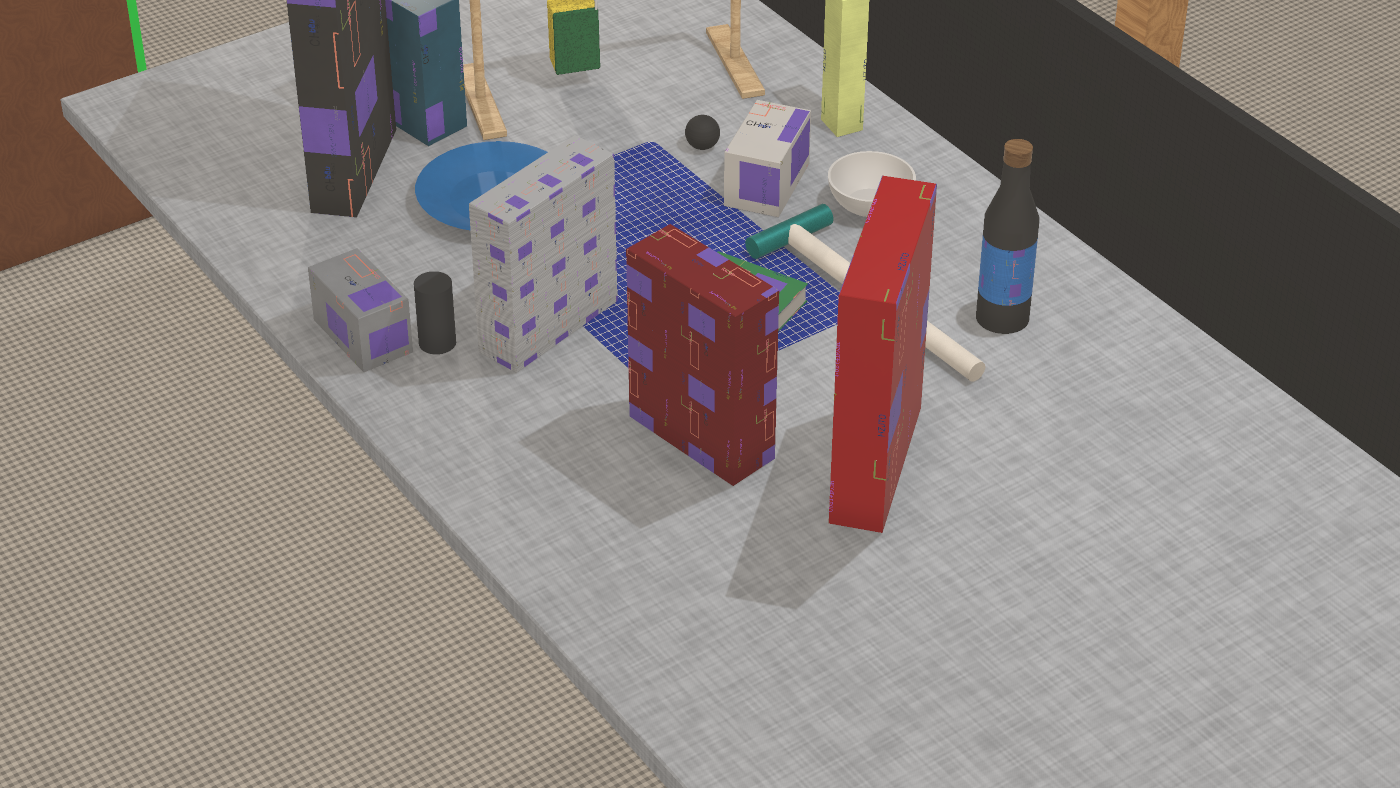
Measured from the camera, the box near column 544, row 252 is 9 ft away.
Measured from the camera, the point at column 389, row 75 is 10 ft away.
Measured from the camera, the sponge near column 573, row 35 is 11 ft away.
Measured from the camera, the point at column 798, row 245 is 10 ft away.
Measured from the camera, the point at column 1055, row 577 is 9 ft away.
